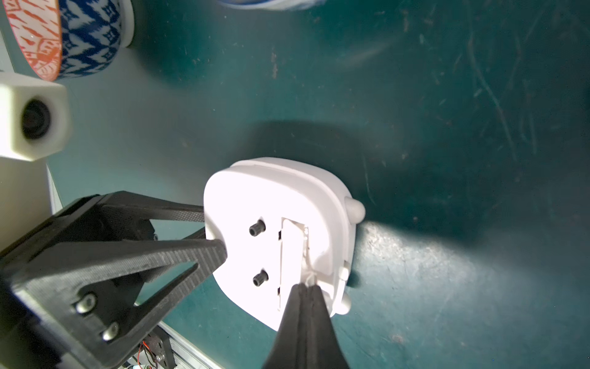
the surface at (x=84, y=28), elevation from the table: 49 mm
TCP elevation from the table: 51 mm
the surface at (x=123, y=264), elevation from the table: 84 mm
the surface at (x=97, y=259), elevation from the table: 91 mm
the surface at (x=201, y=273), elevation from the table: 54 mm
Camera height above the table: 121 mm
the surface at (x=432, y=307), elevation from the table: 0 mm
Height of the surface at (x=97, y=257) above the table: 90 mm
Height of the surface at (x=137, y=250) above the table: 77 mm
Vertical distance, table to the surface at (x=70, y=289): 101 mm
